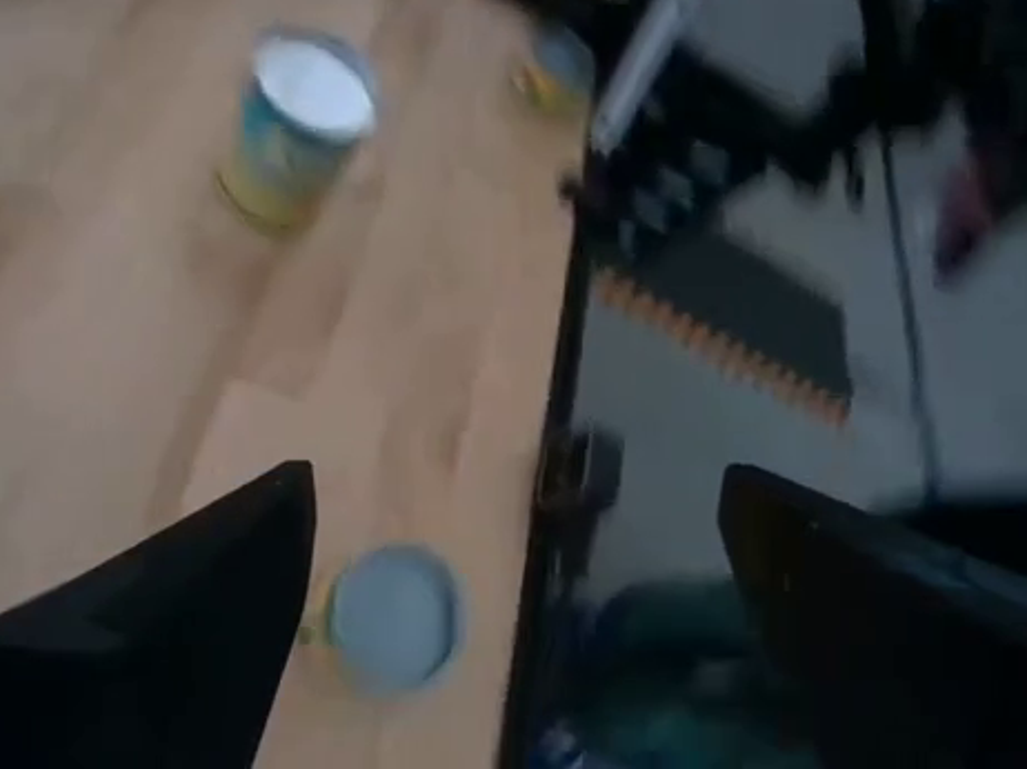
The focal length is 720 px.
[request] What's the depth of the white-topped can seen at column 292, row 147 in this frame? Reply in plain English. If something is missing from the image, reply n/a.
[reply] 371 millimetres or so.
